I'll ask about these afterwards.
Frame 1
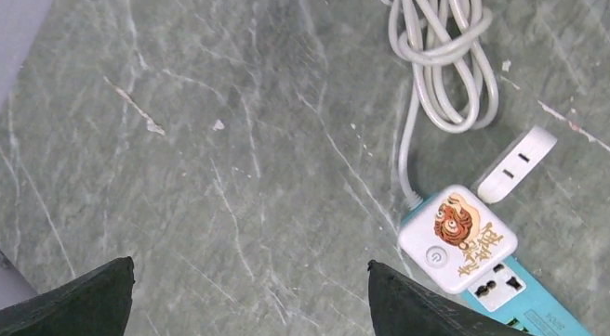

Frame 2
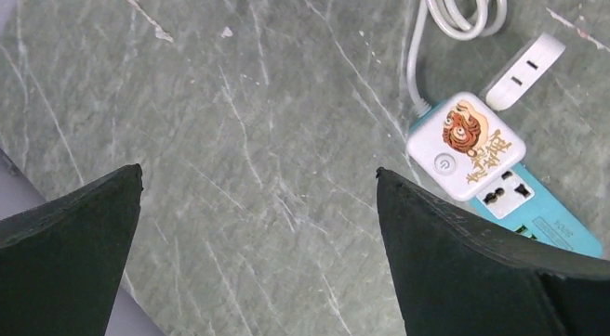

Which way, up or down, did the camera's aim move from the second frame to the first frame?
up
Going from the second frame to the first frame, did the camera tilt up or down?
up
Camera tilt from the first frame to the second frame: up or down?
down
